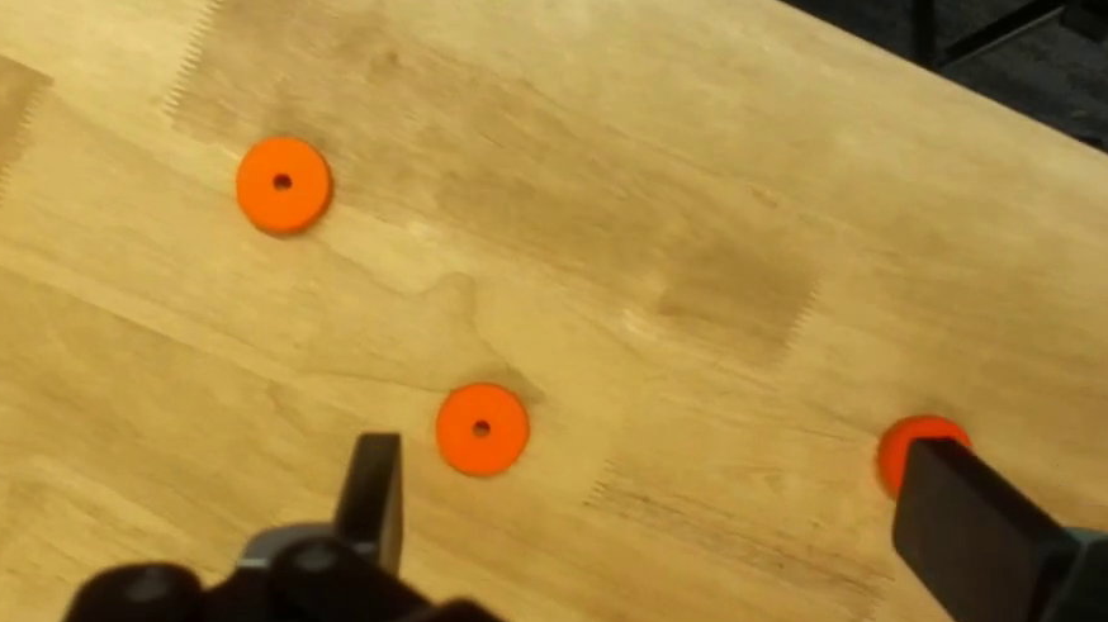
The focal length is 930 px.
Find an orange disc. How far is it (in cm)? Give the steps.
Position in the image: (484, 428)
Endpoints: (435, 429), (529, 429)
Size in pixels = 529 - 435 = 94 px
Real size ≈ 3.8 cm
Depth = focal length · real size / size in pixels = 930 · 3.8 / 94 = 37.6 cm
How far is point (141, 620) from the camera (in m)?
0.101
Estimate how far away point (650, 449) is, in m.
0.385
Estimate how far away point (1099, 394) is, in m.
0.393
